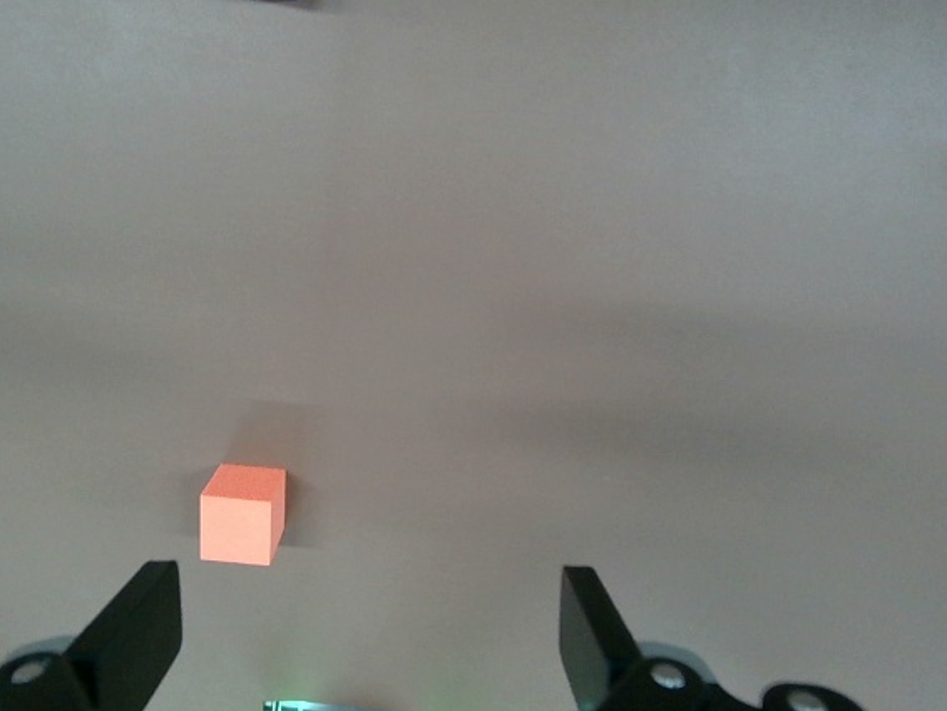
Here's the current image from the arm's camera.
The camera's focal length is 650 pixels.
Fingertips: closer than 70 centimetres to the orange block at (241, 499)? yes
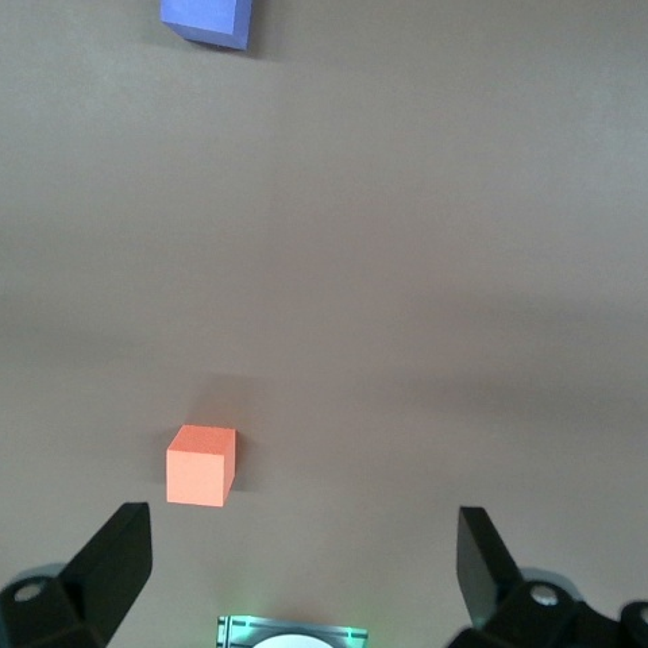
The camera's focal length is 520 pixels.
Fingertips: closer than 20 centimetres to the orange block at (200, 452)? no
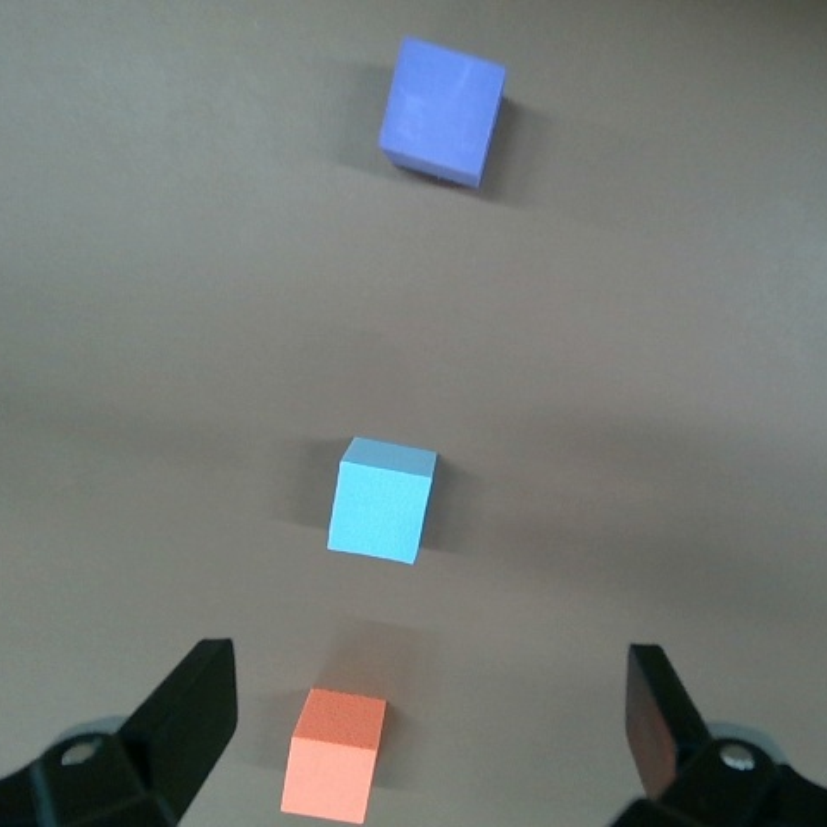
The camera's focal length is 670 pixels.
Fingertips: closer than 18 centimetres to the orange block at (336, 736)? no
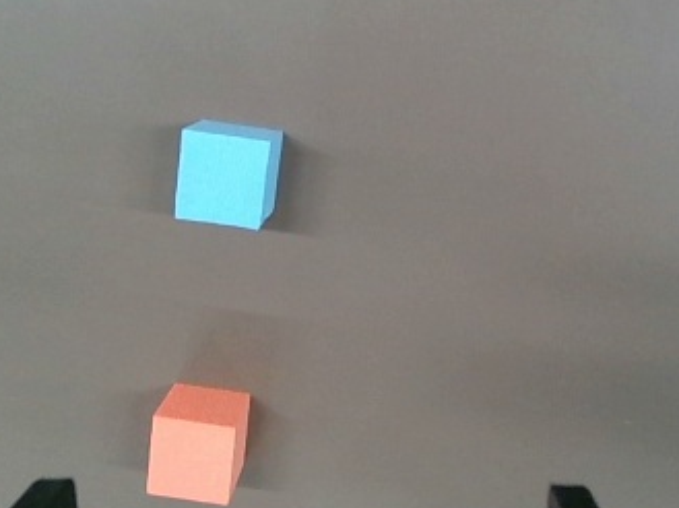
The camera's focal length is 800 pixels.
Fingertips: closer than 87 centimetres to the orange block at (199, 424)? yes
